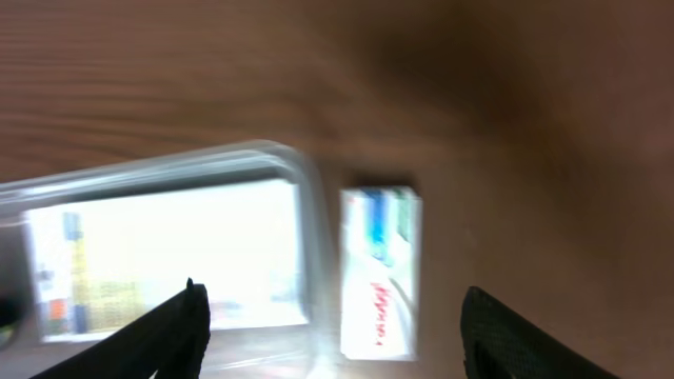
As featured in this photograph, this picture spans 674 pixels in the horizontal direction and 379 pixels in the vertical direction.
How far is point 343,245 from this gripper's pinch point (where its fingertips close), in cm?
17.6

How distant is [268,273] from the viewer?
253 millimetres

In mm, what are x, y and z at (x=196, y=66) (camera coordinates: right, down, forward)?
(-109, -96, 269)

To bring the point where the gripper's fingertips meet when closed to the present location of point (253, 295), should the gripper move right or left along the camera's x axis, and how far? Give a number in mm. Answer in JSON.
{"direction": "left", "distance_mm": 59}

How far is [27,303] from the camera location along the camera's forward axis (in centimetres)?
27.5

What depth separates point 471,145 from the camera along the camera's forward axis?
10.52 inches

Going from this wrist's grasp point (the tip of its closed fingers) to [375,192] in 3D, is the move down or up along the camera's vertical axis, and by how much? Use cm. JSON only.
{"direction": "up", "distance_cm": 3.2}

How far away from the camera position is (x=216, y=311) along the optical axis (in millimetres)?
254

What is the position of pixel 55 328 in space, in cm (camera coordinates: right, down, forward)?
(-22.6, 11.4, 27.4)

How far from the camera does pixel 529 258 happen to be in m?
0.268

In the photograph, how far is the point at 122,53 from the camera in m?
0.270

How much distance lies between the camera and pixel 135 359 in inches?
2.52

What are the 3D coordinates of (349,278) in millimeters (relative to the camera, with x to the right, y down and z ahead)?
(11, 65, 246)

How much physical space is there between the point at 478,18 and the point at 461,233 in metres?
0.169

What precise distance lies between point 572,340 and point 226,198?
0.295m

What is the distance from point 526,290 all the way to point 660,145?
0.154m

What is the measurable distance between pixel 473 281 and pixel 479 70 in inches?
6.56

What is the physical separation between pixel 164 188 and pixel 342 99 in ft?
0.518

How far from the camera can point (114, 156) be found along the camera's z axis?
272 mm

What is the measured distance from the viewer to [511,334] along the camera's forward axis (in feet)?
0.227

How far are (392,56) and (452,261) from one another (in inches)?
6.62

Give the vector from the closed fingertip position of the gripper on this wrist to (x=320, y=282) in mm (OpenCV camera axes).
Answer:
(-10, 40, 175)
